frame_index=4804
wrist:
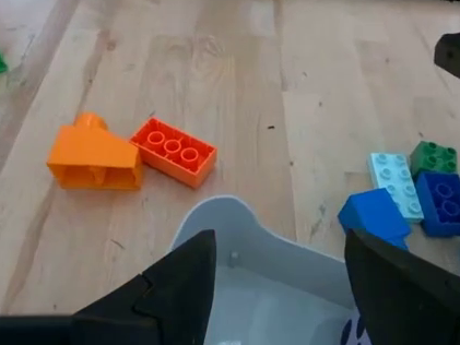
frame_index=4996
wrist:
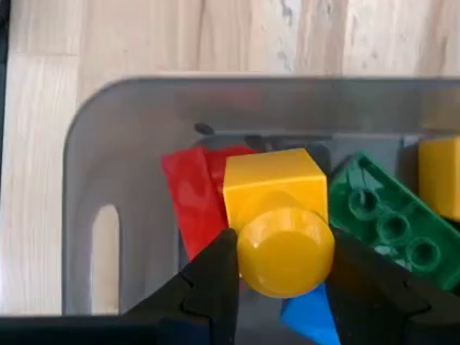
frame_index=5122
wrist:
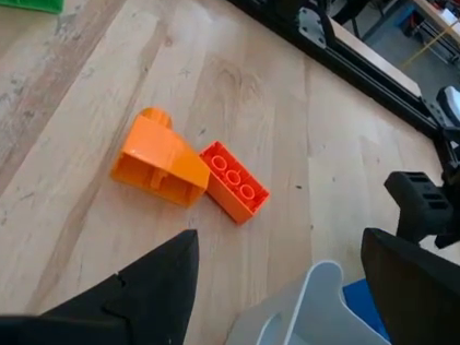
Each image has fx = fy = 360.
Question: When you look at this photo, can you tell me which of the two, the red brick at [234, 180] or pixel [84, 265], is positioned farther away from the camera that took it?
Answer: The red brick at [234, 180].

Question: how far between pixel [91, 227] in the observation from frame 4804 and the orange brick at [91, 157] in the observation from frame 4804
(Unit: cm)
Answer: 5.1 cm.

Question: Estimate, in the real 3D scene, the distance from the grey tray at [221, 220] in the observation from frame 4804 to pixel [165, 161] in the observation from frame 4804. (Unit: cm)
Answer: 9.6 cm.

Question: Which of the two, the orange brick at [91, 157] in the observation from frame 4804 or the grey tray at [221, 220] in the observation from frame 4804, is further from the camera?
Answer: The orange brick.

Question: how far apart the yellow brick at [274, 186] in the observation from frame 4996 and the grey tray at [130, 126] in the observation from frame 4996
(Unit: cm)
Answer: 5.2 cm.

